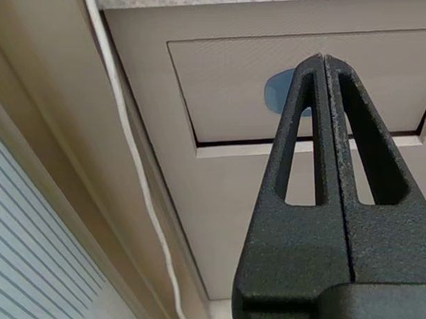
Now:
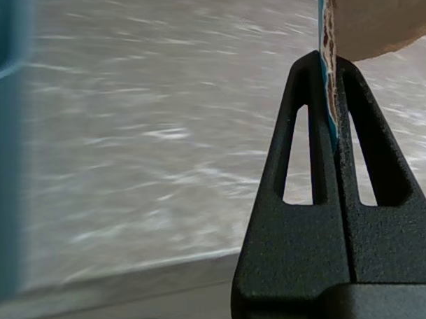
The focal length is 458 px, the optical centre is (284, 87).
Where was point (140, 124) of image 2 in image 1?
out of view
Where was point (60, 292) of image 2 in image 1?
out of view
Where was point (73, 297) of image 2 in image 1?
out of view
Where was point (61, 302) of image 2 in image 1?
out of view
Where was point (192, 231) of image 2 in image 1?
out of view
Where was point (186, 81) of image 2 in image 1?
out of view
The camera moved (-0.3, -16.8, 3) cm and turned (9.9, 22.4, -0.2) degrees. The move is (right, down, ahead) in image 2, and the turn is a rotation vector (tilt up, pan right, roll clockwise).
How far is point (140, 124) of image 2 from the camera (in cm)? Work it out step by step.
Match in image 1: out of view, so can't triangulate
Estimated depth ≈ 44.7 cm
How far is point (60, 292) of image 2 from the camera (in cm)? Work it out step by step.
Match in image 1: out of view, so can't triangulate
Estimated depth ≈ 30.9 cm
